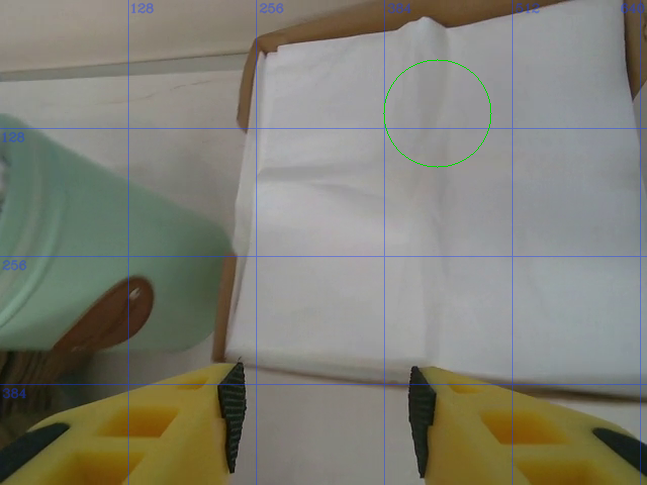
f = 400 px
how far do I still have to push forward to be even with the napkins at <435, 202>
~12.2 centimetres
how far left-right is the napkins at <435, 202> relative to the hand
5.5 centimetres right
